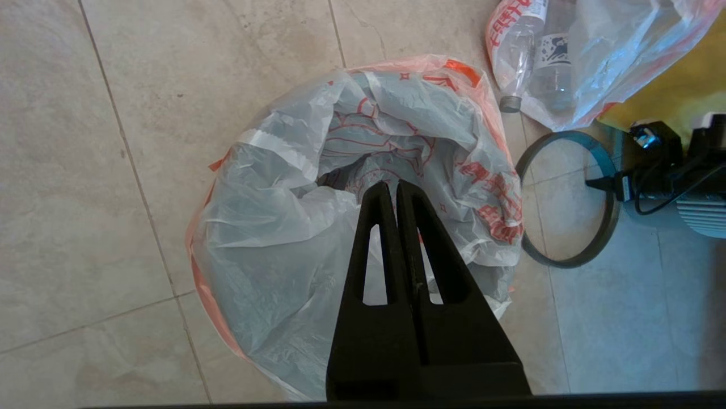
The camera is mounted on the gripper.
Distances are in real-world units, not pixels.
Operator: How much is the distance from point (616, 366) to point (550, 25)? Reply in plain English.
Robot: Between point (616, 366) and point (550, 25), the distance is 0.710 m.
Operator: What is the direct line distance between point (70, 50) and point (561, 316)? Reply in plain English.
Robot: distance from point (70, 50) to point (561, 316) is roughly 0.890 m
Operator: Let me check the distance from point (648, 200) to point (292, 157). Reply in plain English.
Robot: The actual distance between point (648, 200) and point (292, 157) is close to 0.698 m.
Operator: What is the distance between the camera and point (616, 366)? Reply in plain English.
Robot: The depth at point (616, 366) is 0.784 m.
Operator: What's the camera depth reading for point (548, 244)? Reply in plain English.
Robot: Measured from the camera, point (548, 244) is 0.695 m away.
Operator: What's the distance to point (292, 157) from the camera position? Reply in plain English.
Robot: In camera coordinates, point (292, 157) has a depth of 0.253 m.
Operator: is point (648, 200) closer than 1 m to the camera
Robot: Yes.
